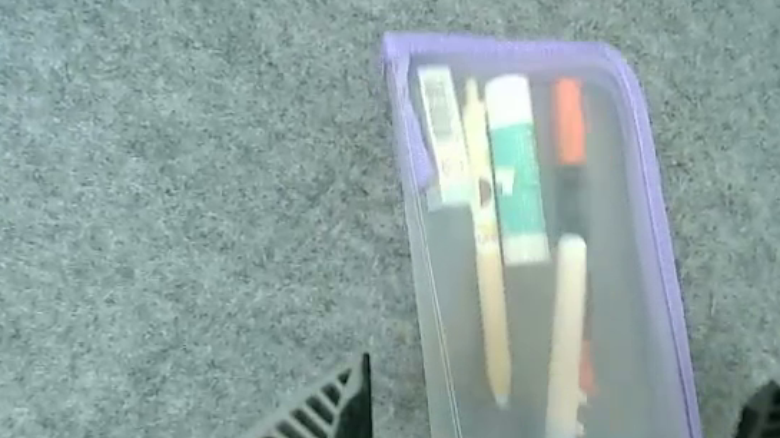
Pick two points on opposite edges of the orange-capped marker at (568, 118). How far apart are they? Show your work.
Actual size ≈ 4.0 cm
Opposite edges: (565, 77), (572, 163)
Size in pixels = √((572 - 565)² + (163 - 77)²) = 86 px
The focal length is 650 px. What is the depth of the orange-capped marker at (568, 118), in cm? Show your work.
Depth = focal length × actual size / size in pixels = 650 × 4.0 / 86 = 30.2 cm
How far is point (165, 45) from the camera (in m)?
0.255
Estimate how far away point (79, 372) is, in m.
0.237
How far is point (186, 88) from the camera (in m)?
0.256
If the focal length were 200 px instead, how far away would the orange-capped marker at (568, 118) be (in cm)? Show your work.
Depth = focal length × actual size / size in pixels = 200 × 4.0 / 86 = 9.3 cm
